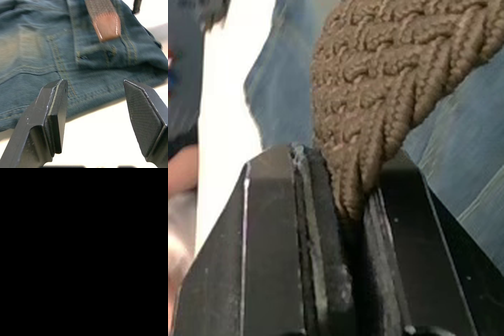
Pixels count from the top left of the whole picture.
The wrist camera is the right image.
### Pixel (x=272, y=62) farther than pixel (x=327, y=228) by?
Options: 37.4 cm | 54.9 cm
37.4 cm

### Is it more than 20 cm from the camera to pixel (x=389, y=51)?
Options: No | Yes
No

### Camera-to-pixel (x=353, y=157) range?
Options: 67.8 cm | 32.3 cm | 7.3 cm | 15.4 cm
7.3 cm

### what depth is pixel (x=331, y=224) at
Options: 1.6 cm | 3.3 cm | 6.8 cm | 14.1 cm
6.8 cm

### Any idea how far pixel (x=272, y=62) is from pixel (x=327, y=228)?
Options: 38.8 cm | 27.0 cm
38.8 cm

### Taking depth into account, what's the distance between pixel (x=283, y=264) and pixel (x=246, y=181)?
1.4 cm

